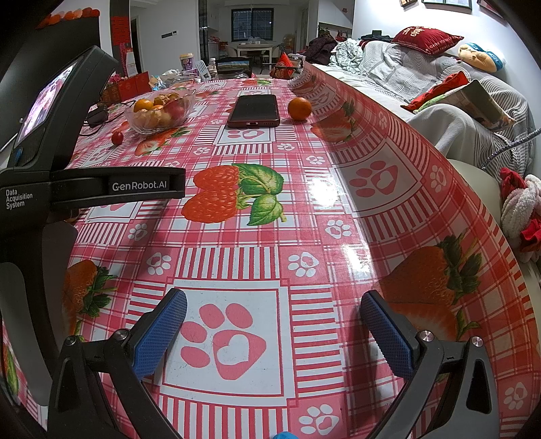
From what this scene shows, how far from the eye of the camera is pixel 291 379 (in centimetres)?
8.3

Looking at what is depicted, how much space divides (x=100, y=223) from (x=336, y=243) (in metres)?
0.205

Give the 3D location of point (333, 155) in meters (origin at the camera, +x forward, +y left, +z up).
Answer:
(0.209, -0.066, 0.082)

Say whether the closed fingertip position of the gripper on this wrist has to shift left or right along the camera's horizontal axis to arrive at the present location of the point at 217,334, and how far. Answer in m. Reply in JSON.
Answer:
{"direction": "left", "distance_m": 0.030}

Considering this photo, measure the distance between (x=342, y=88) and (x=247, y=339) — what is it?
32.3 centimetres

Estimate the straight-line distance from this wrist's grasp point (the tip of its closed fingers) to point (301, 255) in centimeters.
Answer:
2.7

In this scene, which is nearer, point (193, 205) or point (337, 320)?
point (337, 320)

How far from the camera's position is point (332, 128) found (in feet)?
0.801

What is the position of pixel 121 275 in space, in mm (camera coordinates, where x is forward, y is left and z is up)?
(117, 107, -32)

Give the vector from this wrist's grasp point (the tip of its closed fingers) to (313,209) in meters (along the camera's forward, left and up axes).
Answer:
(0.029, -0.031, 0.053)

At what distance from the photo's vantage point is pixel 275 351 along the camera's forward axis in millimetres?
94

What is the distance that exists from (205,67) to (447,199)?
1.196 meters

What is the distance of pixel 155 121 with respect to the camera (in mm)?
240

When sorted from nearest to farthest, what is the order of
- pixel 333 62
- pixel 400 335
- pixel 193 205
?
pixel 400 335, pixel 193 205, pixel 333 62

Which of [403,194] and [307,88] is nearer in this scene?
[403,194]

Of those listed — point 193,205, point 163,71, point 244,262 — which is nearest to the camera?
point 244,262

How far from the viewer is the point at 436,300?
0.280 ft

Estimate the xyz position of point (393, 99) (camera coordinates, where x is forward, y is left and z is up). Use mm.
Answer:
(817, -647, 706)

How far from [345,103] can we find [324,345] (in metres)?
0.293

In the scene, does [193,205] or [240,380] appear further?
[193,205]

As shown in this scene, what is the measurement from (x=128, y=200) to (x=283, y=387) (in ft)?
0.401

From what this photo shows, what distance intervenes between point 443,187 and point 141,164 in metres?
0.292

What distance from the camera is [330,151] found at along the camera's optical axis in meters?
0.214

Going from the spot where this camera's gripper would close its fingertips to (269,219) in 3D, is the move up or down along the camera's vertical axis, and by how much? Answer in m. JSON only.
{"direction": "up", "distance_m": 0.045}

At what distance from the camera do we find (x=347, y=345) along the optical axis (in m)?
0.094

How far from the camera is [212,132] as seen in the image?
252mm

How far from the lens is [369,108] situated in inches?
7.17
